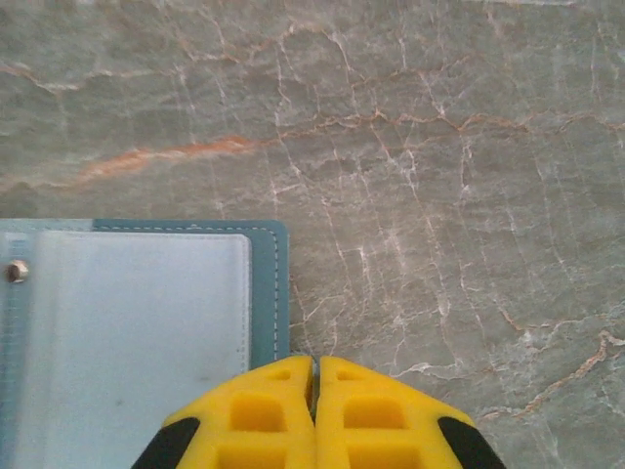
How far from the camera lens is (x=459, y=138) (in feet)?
0.482

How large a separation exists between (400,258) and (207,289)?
0.067 metres

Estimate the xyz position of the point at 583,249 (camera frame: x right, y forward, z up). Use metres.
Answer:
(0.107, 0.151, -0.007)

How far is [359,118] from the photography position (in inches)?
5.51

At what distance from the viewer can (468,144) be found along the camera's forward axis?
5.80 inches

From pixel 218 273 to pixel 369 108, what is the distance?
0.266ft

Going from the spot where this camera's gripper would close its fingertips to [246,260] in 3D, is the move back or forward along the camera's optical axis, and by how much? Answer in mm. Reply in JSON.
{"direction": "forward", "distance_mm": 19}

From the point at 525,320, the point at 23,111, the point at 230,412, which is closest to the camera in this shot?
the point at 230,412

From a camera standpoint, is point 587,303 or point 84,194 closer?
point 84,194

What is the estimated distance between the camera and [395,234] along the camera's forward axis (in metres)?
0.137

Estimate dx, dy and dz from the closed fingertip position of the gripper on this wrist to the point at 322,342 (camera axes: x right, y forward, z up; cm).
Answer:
(0.2, 3.4, -0.2)

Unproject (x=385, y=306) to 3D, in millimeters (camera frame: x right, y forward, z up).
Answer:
(24, 133, -26)

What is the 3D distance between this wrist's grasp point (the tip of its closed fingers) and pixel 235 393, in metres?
0.027

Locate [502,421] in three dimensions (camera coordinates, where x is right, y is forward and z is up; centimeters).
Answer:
(6.7, 13.5, -6.8)

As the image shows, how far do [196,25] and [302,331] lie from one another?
11.2 cm

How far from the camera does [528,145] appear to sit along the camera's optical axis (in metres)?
0.153

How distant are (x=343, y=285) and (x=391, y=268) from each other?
0.019 metres

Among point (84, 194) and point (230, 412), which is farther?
point (84, 194)

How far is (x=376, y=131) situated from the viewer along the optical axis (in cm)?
14.1

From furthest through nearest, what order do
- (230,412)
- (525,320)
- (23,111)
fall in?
(525,320) > (23,111) > (230,412)

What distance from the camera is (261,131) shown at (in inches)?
5.21

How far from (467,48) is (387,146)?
0.185 feet

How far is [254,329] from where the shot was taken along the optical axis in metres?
0.115

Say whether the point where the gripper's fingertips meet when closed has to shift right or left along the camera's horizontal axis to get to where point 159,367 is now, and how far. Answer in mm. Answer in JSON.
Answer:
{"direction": "left", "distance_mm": 44}

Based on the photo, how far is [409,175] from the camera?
141 millimetres

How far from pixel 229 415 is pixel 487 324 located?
107mm

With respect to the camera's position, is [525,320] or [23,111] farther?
[525,320]
